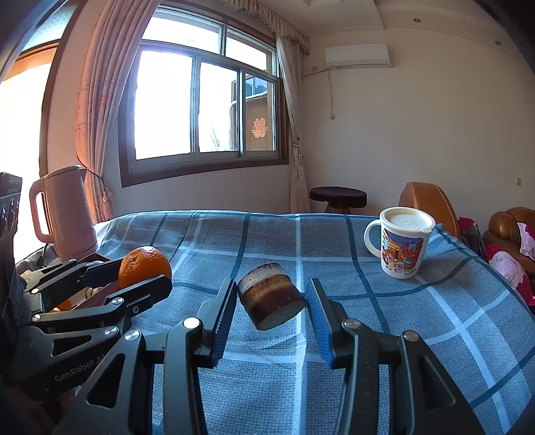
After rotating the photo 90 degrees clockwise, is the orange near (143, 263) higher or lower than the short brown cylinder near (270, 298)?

higher

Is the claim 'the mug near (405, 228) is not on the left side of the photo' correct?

yes

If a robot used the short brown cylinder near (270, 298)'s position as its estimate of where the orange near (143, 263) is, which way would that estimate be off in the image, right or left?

right

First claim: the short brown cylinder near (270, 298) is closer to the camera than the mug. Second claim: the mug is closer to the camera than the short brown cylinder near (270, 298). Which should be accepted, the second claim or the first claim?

the first claim

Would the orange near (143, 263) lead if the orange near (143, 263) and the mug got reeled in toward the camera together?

yes

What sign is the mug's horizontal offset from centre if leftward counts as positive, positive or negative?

negative

